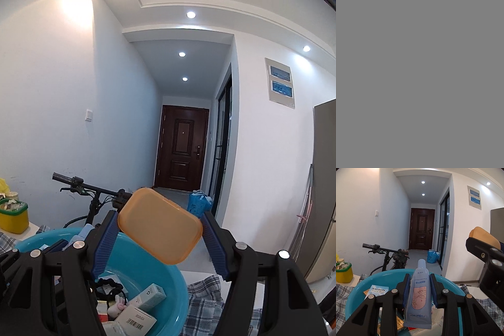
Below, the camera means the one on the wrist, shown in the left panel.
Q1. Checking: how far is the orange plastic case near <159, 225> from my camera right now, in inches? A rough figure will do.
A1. approx. 4 in

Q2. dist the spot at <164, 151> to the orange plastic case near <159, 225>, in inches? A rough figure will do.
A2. approx. 158 in

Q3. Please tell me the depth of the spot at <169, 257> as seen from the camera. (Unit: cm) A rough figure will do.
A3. approx. 9 cm

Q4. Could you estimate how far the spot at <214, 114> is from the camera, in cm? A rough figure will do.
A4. approx. 316 cm

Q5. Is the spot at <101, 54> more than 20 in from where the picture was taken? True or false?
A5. true

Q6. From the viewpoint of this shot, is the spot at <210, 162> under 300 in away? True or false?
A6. true

